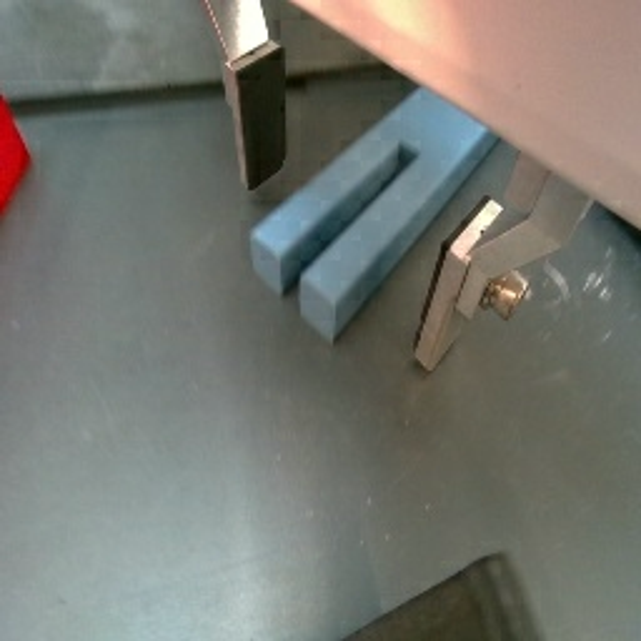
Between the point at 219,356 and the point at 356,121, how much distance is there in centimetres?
12.9

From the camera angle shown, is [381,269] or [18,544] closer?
[18,544]

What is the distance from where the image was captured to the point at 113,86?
0.675 ft

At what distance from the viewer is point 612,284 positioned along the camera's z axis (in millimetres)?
152

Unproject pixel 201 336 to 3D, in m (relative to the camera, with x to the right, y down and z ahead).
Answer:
(-0.039, 0.004, 0.137)

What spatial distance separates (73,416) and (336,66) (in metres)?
0.19

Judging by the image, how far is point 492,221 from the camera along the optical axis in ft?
0.32

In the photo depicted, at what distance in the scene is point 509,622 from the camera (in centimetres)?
6.3

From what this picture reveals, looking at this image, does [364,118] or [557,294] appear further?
[364,118]

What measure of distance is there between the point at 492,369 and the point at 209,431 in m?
0.09

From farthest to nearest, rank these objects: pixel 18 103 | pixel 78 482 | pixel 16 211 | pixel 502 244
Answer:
pixel 18 103
pixel 16 211
pixel 78 482
pixel 502 244

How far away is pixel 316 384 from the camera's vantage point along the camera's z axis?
0.13 metres

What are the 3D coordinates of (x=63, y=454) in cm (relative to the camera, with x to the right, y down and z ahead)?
(-7.4, 2.9, 11.5)

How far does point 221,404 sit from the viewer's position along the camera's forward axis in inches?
4.87

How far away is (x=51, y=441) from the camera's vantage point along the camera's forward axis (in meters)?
0.12

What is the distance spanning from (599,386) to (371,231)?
3.35 inches

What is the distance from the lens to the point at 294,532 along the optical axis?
105 mm

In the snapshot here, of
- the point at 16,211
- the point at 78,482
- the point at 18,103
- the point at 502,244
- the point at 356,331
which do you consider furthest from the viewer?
the point at 18,103

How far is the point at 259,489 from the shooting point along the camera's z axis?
0.362ft

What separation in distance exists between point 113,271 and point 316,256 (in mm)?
79

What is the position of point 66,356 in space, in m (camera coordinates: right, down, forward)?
(-0.084, 0.009, 0.132)

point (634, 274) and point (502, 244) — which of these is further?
point (634, 274)

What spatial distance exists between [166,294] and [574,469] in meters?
0.14
